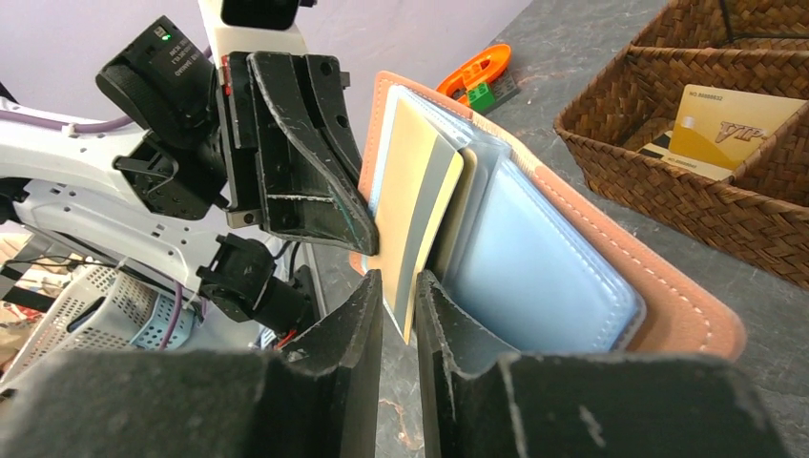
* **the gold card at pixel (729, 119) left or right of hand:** right
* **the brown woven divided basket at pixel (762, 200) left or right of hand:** right
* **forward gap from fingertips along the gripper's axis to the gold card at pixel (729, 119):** 16.4 centimetres
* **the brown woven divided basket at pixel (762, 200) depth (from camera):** 20.2 centimetres
